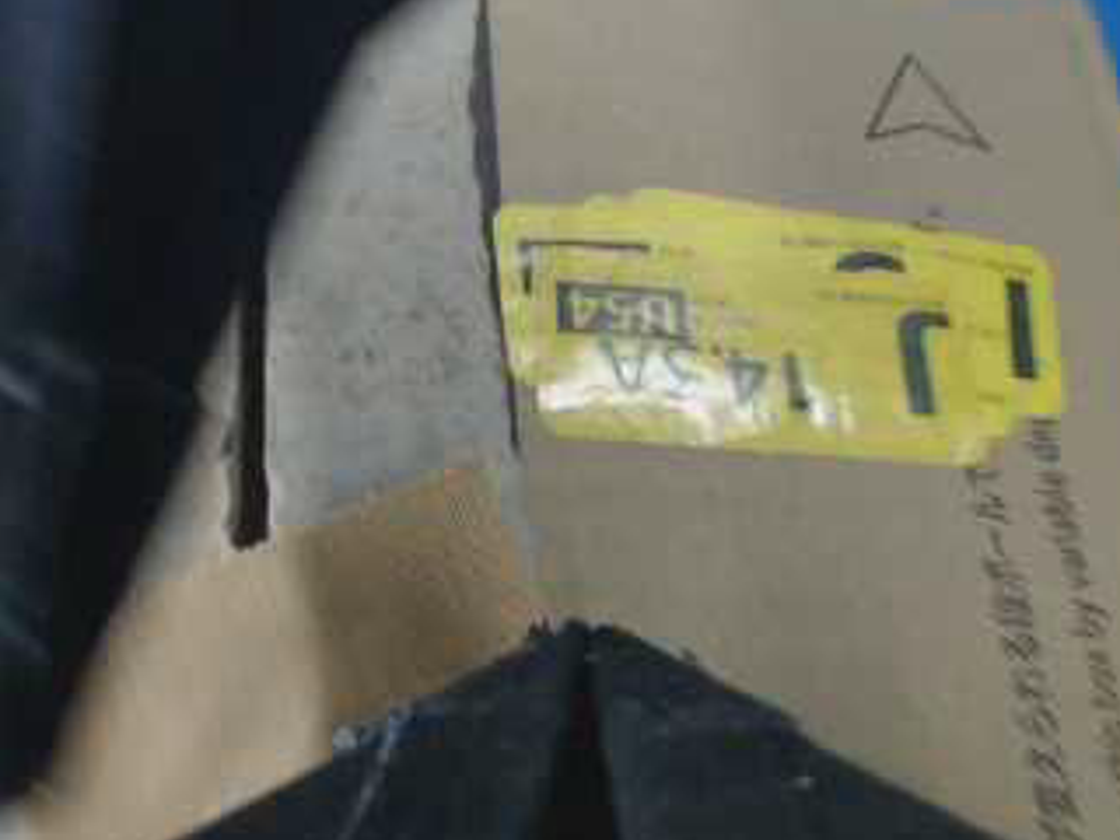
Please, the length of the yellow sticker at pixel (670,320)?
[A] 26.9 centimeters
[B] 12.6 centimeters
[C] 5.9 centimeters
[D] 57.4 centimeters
[C]
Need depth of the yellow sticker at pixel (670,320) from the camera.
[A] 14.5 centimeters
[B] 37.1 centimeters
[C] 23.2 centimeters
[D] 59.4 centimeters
[C]
